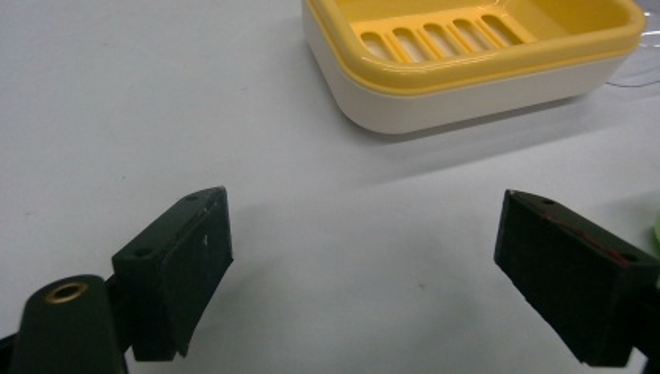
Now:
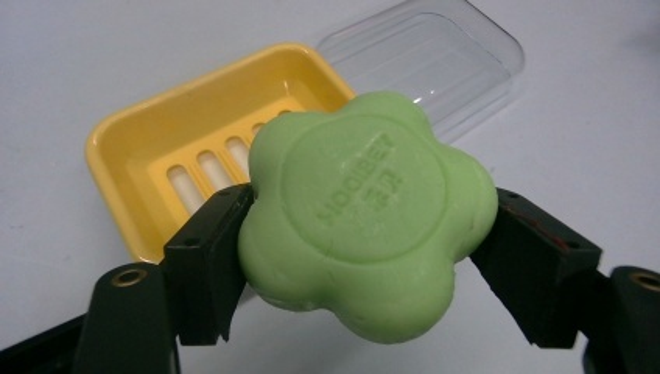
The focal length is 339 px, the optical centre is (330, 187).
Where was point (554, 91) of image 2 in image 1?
out of view
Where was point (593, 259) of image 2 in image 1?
on the gripper
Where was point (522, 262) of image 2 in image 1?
on the gripper
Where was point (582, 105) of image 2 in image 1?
out of view
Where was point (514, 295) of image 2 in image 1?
on the gripper
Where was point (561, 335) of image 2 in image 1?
on the gripper
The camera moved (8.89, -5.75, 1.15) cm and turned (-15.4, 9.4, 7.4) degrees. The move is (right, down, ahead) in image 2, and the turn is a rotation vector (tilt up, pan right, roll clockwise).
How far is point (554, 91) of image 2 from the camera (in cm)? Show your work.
Same point in image 1: out of view, so can't triangulate
Estimated depth ≈ 29.6 cm
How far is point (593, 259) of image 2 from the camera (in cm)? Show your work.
Same point in image 1: it moves with the camera, so can't triangulate
Estimated depth ≈ 6.9 cm
